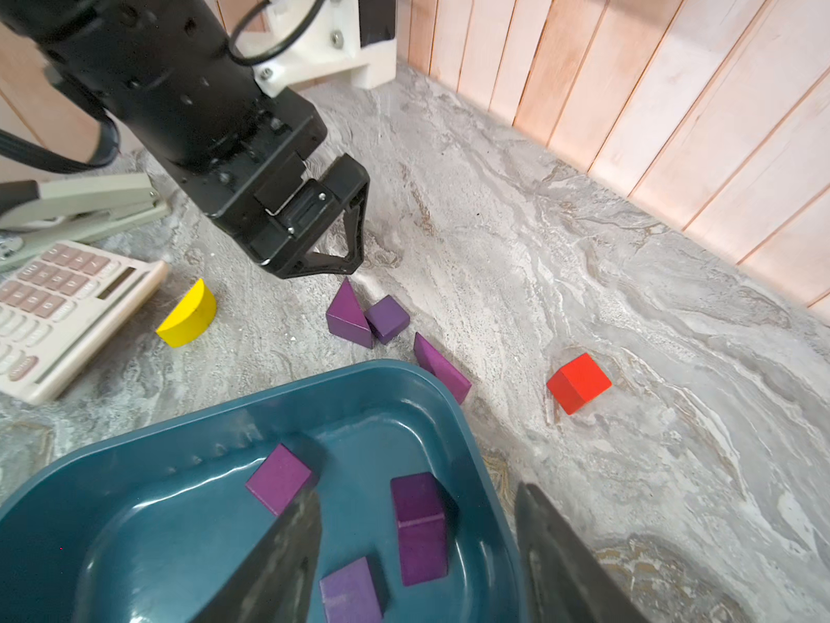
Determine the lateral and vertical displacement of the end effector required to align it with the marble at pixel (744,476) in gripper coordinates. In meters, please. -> 0.25 m to the right, 0.14 m down
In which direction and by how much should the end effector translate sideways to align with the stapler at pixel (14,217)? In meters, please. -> 0.36 m to the left
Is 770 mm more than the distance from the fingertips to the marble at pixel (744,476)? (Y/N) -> Y
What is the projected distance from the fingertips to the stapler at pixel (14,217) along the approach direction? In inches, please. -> 9 in
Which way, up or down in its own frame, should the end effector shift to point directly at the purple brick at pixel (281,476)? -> down
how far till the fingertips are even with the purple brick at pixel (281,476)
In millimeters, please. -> 88 mm
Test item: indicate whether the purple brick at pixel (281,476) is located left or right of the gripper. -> left
